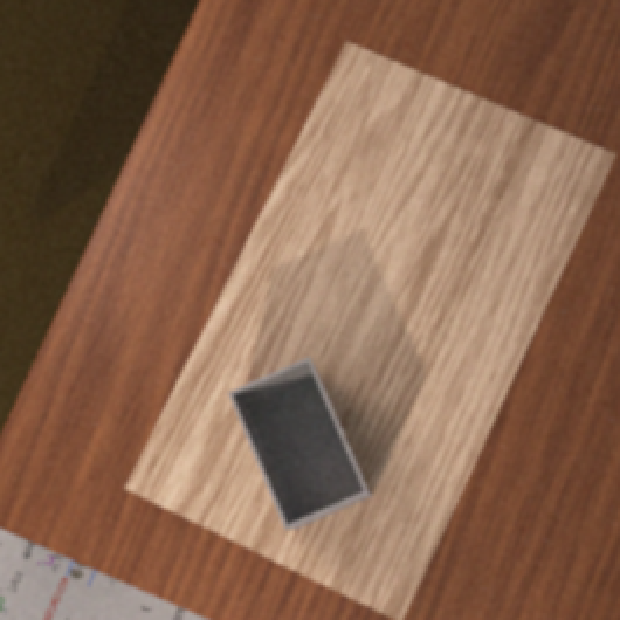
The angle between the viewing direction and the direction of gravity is 14 deg.
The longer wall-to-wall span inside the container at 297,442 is 12.1 centimeters.
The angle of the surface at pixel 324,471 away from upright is 90 deg.
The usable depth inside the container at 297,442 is 7.1 centimeters.
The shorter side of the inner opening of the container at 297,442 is 7.0 centimeters.
